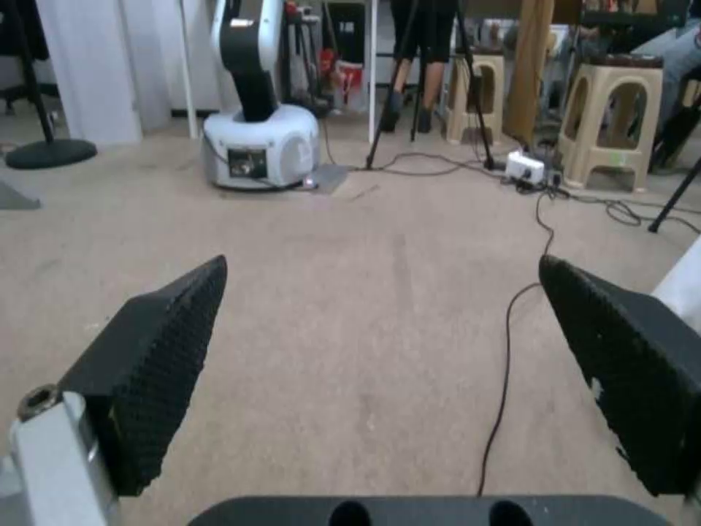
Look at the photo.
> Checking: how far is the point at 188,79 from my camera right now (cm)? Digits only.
208
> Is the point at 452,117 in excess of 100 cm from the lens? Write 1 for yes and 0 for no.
1
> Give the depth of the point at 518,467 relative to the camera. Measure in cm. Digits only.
62
